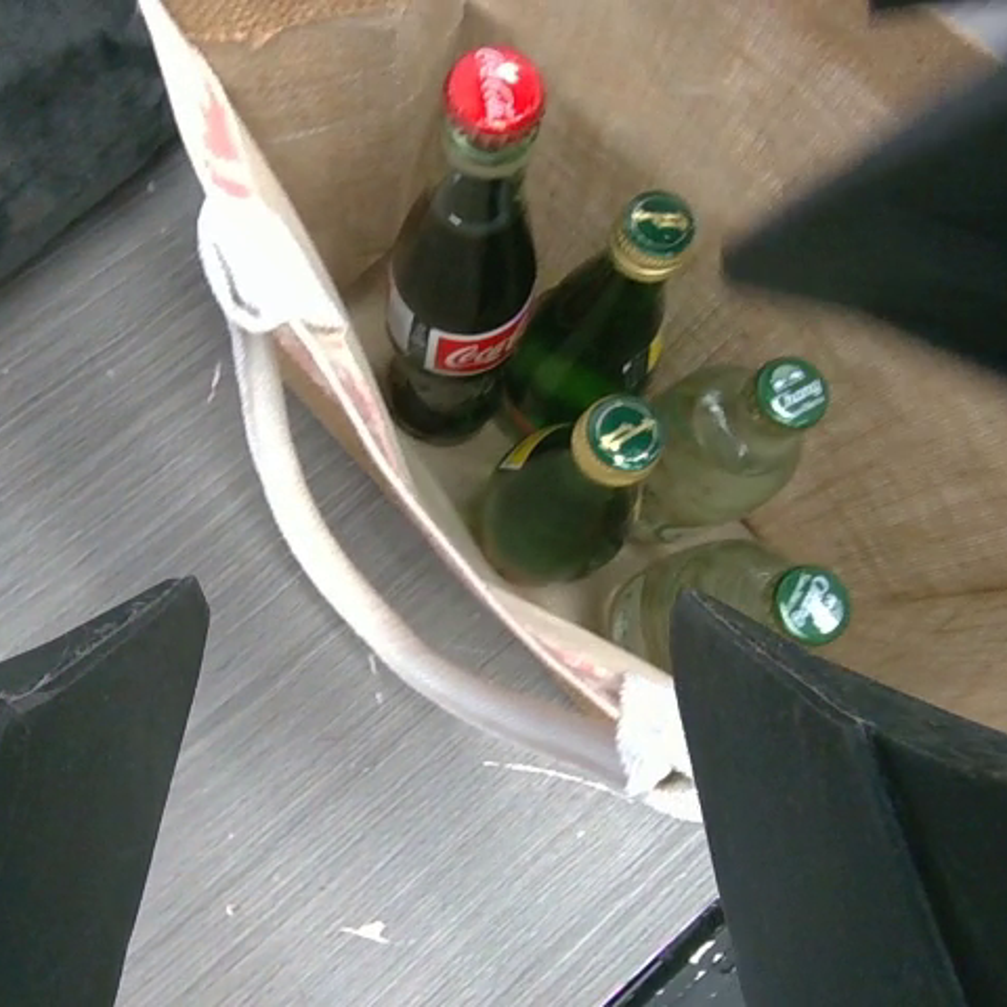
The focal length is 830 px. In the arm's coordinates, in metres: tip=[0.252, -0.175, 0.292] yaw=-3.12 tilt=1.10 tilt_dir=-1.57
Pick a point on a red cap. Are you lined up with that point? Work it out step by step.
Red cap: pixel (494, 95)
Going straight down, the gripper lands at: (421, 645)
Offset right in the image ≈ 0.015 m
Offset up in the image ≈ 0.135 m
Image right, in the arm's axes = (cos(yaw), sin(yaw)) = (cos(-3.12), sin(-3.12)) = (-1.000, -0.022)
Image up, in the arm's axes = (-sin(yaw), cos(yaw)) = (0.022, -1.000)
Move = offset right * image right + offset up * image up = 0.015 * (-1.000, -0.022) + 0.135 * (0.022, -1.000) = (-0.012, -0.135) m
Target = tip + move = (0.252, -0.175) + (-0.012, -0.135) = (0.240, -0.310) m
Length of the move = sqrt((-0.012)^2 + (-0.135)^2) = 0.136 m
Lined up (within 0.02 m)? 0.136 >= 0.02, so no
